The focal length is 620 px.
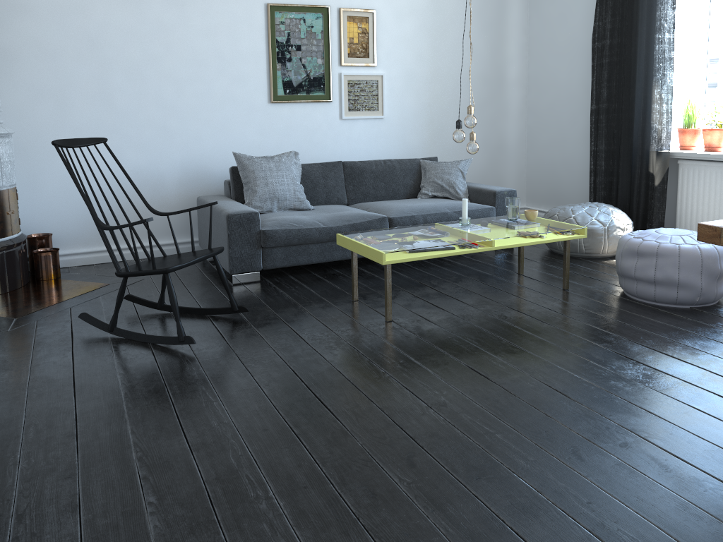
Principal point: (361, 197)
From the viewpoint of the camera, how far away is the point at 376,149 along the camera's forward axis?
5.73 m

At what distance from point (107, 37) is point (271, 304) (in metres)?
2.49

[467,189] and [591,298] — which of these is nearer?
[591,298]

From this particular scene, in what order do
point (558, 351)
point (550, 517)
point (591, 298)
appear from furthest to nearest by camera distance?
point (591, 298), point (558, 351), point (550, 517)

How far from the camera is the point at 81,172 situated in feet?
15.3

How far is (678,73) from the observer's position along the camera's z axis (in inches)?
202

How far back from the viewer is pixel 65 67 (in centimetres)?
455

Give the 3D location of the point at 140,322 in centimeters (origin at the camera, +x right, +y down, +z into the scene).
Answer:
(-121, 69, 342)

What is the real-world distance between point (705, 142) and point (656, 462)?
3603 mm

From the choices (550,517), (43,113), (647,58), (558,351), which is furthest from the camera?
(647,58)

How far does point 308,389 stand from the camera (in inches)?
99.6

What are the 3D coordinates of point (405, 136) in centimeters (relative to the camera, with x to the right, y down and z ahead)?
(41, -57, 584)

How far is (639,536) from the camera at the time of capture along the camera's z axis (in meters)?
1.62

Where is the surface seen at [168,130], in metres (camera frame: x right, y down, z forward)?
(-1.53, -0.52, 4.92)

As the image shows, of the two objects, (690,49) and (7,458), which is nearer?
(7,458)

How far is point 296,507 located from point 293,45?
4.14 meters

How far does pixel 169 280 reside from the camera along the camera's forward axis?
3.01m

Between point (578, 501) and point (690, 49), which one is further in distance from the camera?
point (690, 49)

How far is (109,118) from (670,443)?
4.21 m

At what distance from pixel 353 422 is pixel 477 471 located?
50 cm

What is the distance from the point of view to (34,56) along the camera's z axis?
4.46 metres

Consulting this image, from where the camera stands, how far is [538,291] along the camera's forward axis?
3.84 metres

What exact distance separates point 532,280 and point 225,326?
6.60 ft
